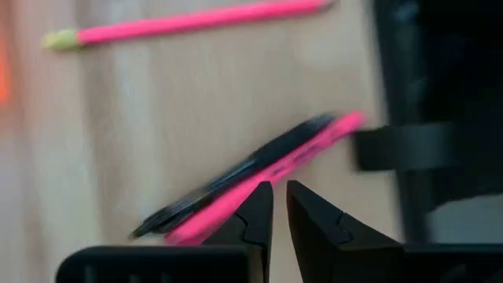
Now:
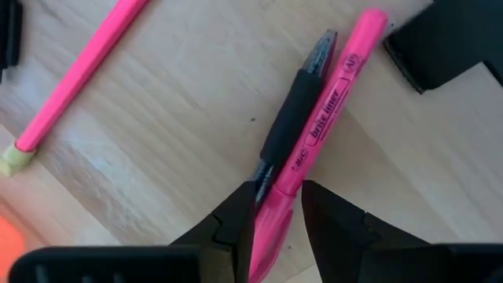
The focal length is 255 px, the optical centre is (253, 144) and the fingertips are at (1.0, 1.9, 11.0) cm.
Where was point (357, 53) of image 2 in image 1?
[339, 131]
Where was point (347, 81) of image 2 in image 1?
[326, 141]
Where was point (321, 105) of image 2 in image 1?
[306, 146]
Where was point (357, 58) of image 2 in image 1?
[338, 133]
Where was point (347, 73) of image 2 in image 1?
[328, 138]
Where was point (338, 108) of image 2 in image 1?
[314, 153]
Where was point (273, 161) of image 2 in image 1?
[258, 163]
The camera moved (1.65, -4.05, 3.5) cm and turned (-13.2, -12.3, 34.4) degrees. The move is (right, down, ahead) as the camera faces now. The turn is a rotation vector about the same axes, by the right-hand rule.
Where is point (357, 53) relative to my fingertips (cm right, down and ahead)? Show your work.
Same point in image 1: (339, 131)
Lens distortion: small
Corrected for the turn = (339, 131) rotated by (13.2, 12.3, -34.4) degrees = (364, -4)
Disparity in y = -4 - 53 = -57 px
Pixels from centre = -4 - 144 = -148 px
Depth = (focal length * move down - pixels from centre * move ahead) / disparity = (255 * (-4.05) - (-148) * 3.5) / (-57) = (-1032.75 - (-518)) / (-57) = -514.75 / (-57) = 9.0 cm
Right of the camera = (x - centre x) * depth / focal length = (357 - 253) * 9.0 / 255 = 3.7 cm
Down from the camera = (y - centre y) * depth / focal length = (53 - 144) * 9.0 / 255 = -3.2 cm
From the fingertips = (right, down, depth) - fingertips = (3.7, -3.2, 9.0) - (1.0, 1.9, 11.0) = (2.7, -5.1, -2.0) cm
Between the fingers? no
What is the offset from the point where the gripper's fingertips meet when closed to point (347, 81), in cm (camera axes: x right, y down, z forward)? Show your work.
Same point in image 1: (326, 141)
Lens distortion: small
Corrected for the turn = (326, 141) rotated by (13.2, 12.3, -34.4) degrees = (357, 17)
Disparity in y = 17 - 81 = -64 px
Pixels from centre = 17 - 144 = -127 px
Depth = (focal length * move down - pixels from centre * move ahead) / disparity = (255 * (-4.05) - (-127) * 3.5) / (-64) = (-1032.75 - (-444.5)) / (-64) = -588.25 / (-64) = 9.2 cm
Right of the camera = (x - centre x) * depth / focal length = (347 - 253) * 9.2 / 255 = 3.4 cm
Down from the camera = (y - centre y) * depth / focal length = (81 - 144) * 9.2 / 255 = -2.3 cm
From the fingertips = (right, down, depth) - fingertips = (3.4, -2.3, 9.2) - (1.0, 1.9, 11.0) = (2.4, -4.2, -1.8) cm
Between the fingers? no
